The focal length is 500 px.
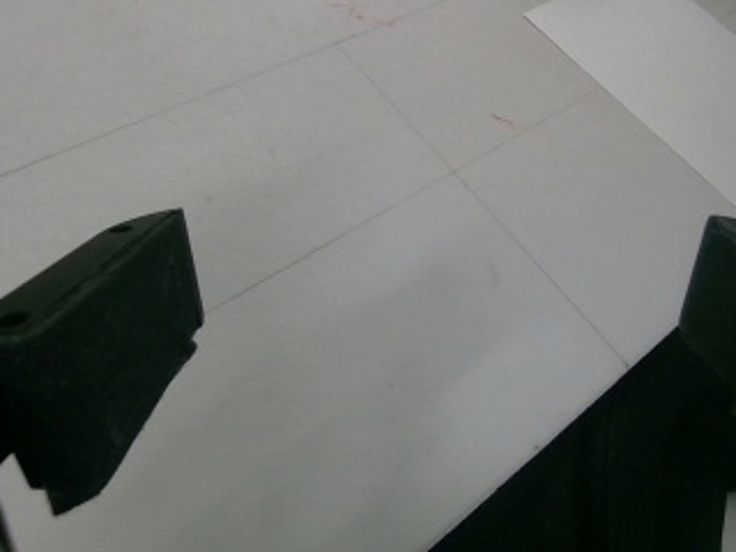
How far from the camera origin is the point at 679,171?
0.744 ft

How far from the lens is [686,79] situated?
25.5 cm

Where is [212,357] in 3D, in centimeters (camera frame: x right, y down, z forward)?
(-5.3, 2.8, 17.5)

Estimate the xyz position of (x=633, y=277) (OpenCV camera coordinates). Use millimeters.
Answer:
(111, 0, 200)

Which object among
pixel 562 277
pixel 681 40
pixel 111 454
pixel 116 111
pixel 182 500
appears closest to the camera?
pixel 111 454

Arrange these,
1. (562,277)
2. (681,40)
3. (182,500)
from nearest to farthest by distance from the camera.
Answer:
(182,500), (562,277), (681,40)

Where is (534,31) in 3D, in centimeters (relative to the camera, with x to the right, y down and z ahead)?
(9.0, -13.2, 26.2)

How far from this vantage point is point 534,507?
0.528 feet

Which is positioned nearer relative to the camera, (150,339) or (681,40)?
(150,339)

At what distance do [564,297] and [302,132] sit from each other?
131 millimetres

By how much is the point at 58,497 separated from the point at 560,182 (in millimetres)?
210

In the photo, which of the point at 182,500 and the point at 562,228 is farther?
the point at 562,228

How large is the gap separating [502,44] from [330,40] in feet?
0.292

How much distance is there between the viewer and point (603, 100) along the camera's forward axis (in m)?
0.243

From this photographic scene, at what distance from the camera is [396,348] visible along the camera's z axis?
0.592 feet

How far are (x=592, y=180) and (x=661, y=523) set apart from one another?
142mm

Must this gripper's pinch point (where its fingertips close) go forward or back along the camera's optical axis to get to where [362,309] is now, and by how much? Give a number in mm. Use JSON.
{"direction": "forward", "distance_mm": 80}

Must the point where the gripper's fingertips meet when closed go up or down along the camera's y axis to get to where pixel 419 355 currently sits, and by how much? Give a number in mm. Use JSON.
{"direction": "down", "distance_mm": 33}

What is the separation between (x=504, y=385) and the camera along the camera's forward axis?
0.581ft

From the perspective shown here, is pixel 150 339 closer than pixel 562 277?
Yes

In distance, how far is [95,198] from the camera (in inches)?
7.84

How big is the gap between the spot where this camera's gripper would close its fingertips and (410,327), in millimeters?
81

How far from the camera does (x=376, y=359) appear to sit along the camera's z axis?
0.178 meters

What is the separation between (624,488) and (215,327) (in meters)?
0.155

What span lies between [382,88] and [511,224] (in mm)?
90

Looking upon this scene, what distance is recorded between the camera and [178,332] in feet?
0.279

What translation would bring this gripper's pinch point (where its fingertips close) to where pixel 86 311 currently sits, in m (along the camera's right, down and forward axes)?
(-0.048, 0.009, -0.042)
